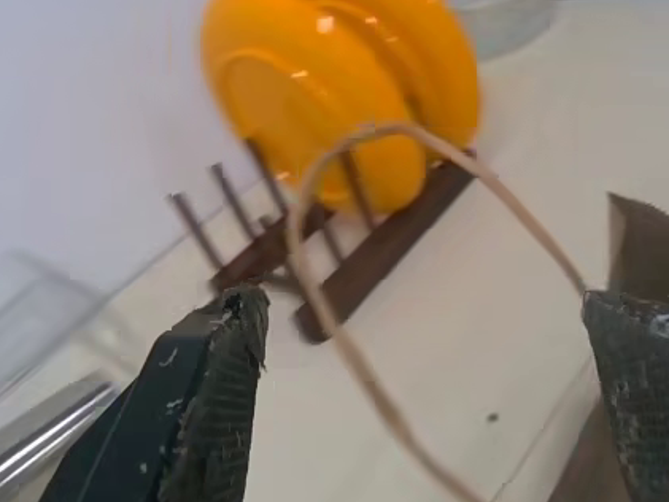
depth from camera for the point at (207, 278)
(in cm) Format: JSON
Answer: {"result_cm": 50.7}
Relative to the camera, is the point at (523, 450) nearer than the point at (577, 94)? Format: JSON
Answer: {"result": true}
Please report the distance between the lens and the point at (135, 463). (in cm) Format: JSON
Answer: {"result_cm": 6.2}
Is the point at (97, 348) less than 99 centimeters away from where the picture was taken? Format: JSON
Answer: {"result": true}
